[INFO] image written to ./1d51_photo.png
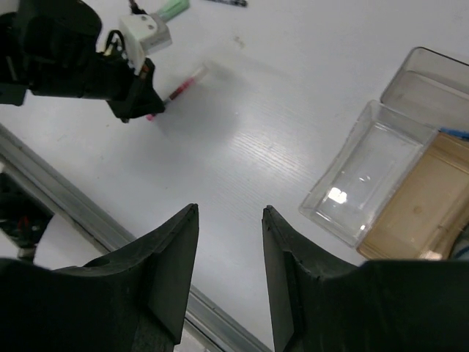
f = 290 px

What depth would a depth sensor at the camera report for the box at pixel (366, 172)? About 15.3in
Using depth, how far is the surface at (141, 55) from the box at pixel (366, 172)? About 13.0in
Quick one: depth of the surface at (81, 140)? About 23.0in
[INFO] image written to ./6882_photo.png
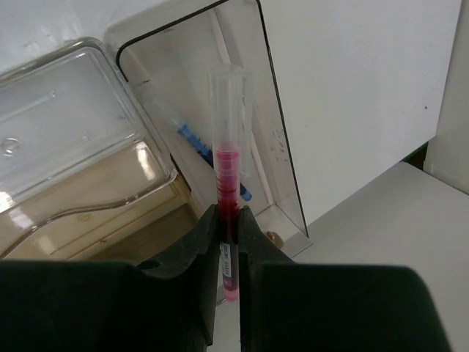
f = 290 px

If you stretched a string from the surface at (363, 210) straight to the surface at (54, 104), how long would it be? About 16.0in
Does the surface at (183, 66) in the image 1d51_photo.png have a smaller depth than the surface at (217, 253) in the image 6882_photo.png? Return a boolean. False
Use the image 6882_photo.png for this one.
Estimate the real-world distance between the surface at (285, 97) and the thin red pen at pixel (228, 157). About 6.4in
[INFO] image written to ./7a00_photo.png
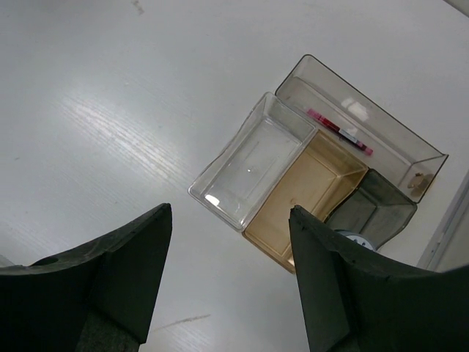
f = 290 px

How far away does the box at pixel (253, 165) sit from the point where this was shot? About 16.0in
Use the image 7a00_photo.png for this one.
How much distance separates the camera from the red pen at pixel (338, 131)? About 16.4in
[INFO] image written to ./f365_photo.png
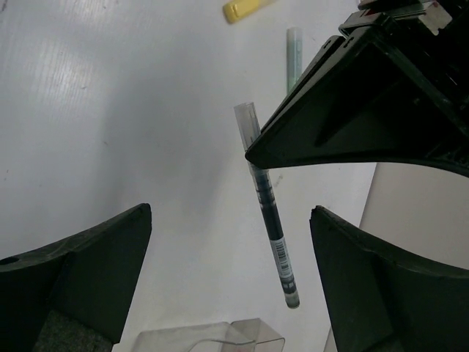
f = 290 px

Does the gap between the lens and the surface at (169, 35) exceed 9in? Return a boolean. True
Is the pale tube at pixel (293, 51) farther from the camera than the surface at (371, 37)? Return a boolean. True
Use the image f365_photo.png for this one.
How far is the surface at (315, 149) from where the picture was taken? About 5.7in
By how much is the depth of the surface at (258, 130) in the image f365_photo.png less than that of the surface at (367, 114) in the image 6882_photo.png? 6.4in
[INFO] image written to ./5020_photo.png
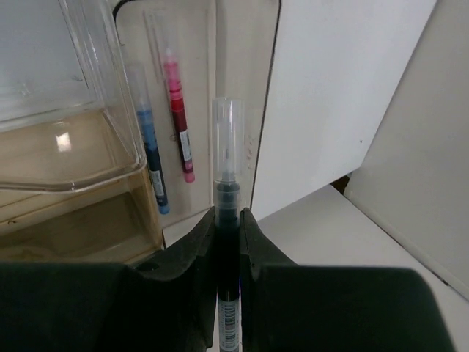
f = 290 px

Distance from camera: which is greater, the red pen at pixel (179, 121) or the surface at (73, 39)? The red pen at pixel (179, 121)
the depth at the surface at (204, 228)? About 4.2in
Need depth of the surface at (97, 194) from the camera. About 8.6in
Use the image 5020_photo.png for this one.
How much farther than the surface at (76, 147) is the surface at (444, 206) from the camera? About 7.2in
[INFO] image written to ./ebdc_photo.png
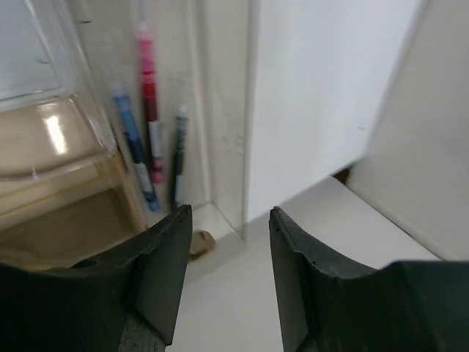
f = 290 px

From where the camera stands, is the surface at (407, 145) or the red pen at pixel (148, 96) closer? The red pen at pixel (148, 96)
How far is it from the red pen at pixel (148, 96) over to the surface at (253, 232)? About 11.3in
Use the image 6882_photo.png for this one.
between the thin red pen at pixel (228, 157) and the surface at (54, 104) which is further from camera The surface at (54, 104)
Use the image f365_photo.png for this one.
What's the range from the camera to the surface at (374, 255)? About 3.2in
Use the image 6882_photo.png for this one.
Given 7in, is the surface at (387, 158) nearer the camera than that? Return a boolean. False
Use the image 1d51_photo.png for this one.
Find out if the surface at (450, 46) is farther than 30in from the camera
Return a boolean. False
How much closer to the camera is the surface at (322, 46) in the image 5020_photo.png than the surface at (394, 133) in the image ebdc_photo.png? 5.6in
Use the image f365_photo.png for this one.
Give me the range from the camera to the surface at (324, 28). About 19.0in
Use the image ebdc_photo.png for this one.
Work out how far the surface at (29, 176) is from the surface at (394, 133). About 16.1in
